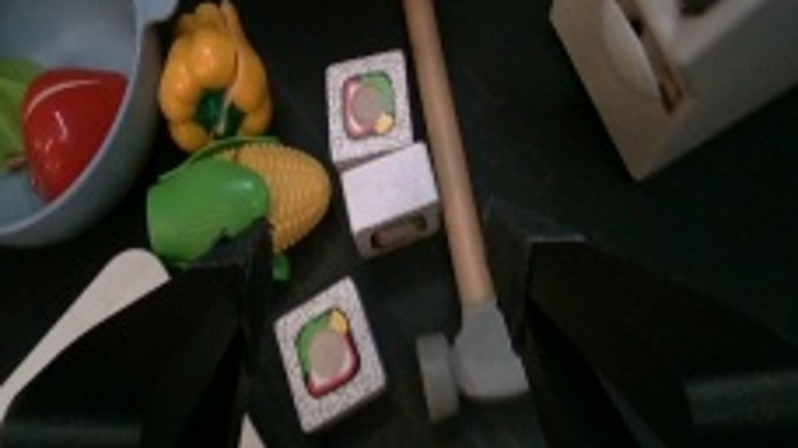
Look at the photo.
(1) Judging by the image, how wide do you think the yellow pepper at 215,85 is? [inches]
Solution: 1.9
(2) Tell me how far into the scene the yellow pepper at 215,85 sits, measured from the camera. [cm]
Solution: 25.2
